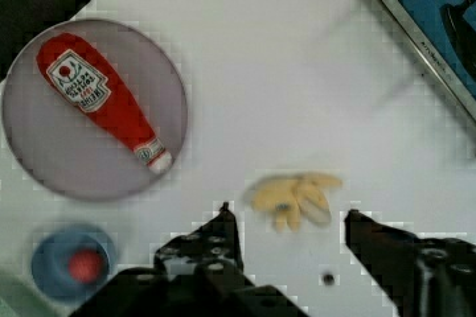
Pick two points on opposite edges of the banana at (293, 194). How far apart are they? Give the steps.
Real span ~ 7.9 cm
Edge pixels: (291, 174), (297, 230)
Apparent span = sqrt((297 - 291)**2 + (230 - 174)**2) = 56 px
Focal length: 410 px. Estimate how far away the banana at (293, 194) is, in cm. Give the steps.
Depth = focal length * real span / apparent span = 410 * 7.9 / 56 = 57.8 cm
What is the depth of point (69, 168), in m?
0.576
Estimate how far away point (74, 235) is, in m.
0.567
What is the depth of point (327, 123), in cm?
58.1
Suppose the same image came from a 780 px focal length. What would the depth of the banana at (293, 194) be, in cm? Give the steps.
Depth = focal length * real span / apparent span = 780 * 7.9 / 56 = 110.0 cm
